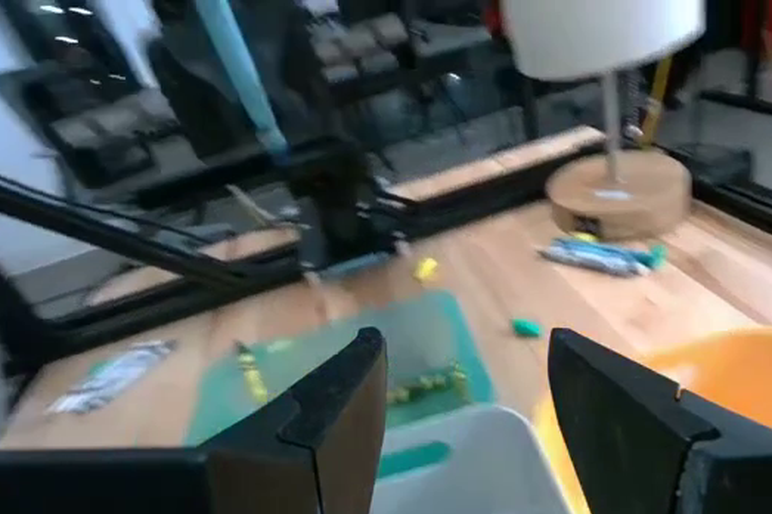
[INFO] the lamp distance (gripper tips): 43 cm
